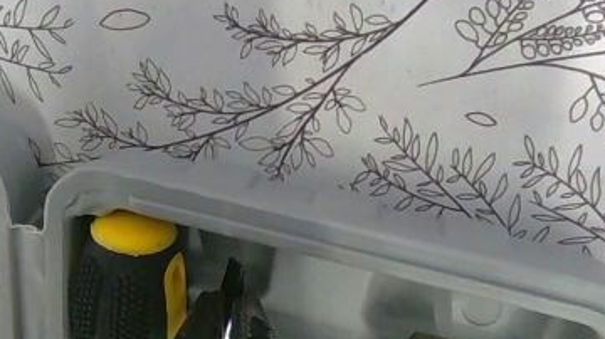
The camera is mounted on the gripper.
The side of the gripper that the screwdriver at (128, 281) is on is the left.
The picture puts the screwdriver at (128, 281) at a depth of 5.5 inches.
